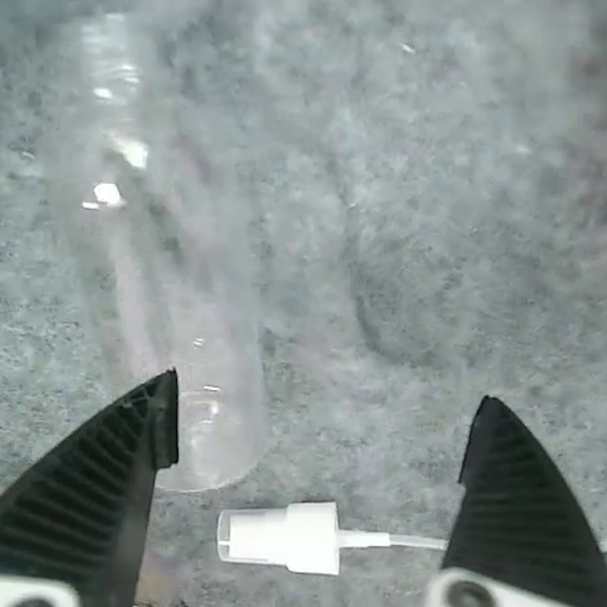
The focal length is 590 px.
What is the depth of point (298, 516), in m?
0.201
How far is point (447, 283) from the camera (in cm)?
16.8
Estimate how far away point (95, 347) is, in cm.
18.2
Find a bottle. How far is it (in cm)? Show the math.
Pixel: (156, 225)
Edge pixels: (84, 272), (245, 226)
Size in the image = sqrt((245 - 84)^2 + (272 - 226)^2) = 167 px
Physical size: about 4.8 cm
Depth = focal length * physical size / size in the image = 590 * 4.8 / 167 = 17.0 cm
